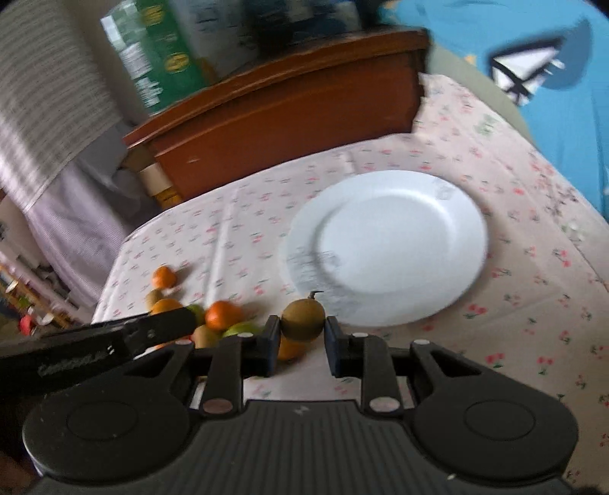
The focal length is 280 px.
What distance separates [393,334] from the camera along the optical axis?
21.0 cm

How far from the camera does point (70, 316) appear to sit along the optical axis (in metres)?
0.723

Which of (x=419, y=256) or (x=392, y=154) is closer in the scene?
(x=419, y=256)

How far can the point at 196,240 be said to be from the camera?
393 millimetres

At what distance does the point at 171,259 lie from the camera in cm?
38.8

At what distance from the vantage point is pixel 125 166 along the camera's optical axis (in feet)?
1.877

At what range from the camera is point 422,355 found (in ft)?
0.253

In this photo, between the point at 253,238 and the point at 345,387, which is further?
the point at 253,238

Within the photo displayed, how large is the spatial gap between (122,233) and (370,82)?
0.611 meters

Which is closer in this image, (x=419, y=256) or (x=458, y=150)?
(x=419, y=256)

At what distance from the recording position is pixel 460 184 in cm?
29.2

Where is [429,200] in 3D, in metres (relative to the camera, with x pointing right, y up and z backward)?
(0.141, 0.060, -0.284)

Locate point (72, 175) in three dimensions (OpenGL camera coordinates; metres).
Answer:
(-0.517, 0.182, -0.470)

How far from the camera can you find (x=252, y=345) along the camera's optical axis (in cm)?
9.9

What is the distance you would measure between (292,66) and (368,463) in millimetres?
398

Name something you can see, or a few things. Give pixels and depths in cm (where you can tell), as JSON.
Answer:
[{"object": "white plate", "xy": [385, 248], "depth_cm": 26.8}, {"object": "stem", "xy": [312, 294]}]

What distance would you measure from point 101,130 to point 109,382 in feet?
2.362

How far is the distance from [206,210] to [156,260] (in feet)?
0.374
